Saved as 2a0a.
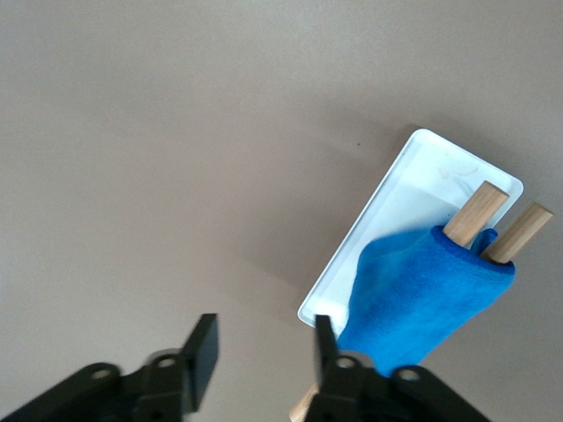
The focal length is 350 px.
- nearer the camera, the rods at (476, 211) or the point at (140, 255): the rods at (476, 211)
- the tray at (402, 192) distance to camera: 333 mm
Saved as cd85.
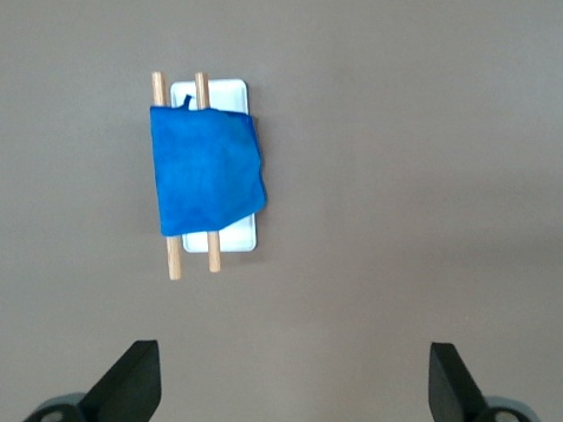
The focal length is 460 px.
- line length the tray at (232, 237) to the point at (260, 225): 45 mm
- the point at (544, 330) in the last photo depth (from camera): 627 mm
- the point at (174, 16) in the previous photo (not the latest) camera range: 336 mm
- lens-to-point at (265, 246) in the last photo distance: 672 mm
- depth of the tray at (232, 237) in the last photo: 671 mm
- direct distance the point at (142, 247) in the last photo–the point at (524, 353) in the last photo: 579 mm
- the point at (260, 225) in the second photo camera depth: 668 mm
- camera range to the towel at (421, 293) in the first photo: 221 mm
